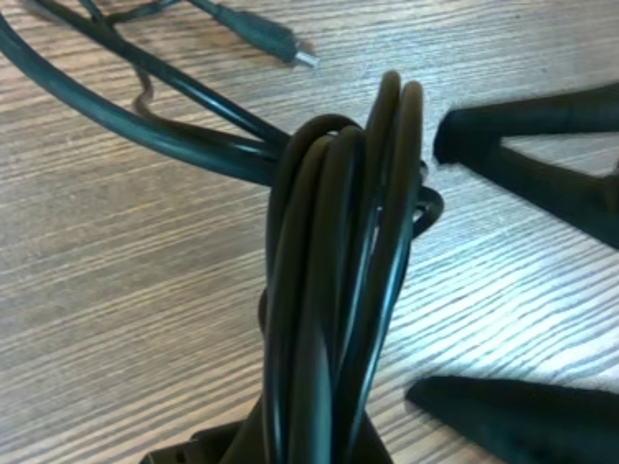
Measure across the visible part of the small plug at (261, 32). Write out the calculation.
Real size ≈ 4.8 cm
Edges: (218, 11), (317, 60)
Size in the image = √((317 - 218)² + (60 - 11)²) = 110 px
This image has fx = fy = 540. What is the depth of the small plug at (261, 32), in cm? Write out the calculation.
Depth = focal length × real size / size in the image = 540 × 4.8 / 110 = 23.6 cm
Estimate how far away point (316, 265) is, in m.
0.072
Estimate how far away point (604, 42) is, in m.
0.327
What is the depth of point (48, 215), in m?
0.200
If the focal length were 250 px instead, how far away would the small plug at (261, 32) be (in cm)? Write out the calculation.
Depth = focal length × real size / size in the image = 250 × 4.8 / 110 = 10.9 cm
